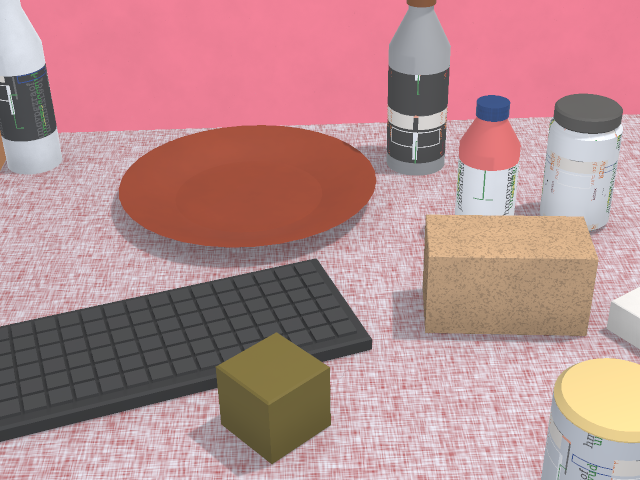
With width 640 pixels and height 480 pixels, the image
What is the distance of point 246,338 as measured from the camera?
0.78 meters

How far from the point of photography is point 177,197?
3.297ft

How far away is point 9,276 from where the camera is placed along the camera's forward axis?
89.1 cm

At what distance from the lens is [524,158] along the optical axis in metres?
1.07

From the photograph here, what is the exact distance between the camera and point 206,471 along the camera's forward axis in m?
0.68

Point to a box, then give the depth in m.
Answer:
[508, 275], 0.771 m

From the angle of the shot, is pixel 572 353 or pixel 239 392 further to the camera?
pixel 572 353

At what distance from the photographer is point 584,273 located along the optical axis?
766 mm

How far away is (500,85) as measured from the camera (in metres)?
1.23

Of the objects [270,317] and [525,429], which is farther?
[270,317]

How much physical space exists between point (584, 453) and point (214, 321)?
345mm

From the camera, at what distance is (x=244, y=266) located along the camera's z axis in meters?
0.90

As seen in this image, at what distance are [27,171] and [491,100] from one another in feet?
1.69

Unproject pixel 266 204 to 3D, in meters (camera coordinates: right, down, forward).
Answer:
(-0.055, -0.036, 0.989)

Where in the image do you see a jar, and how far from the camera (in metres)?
(582, 158), 0.889 metres

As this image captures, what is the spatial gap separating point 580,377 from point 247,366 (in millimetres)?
231

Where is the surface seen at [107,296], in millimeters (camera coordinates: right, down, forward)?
(-189, 50, 861)

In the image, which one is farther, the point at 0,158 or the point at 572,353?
the point at 0,158

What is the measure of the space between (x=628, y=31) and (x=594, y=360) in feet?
2.36
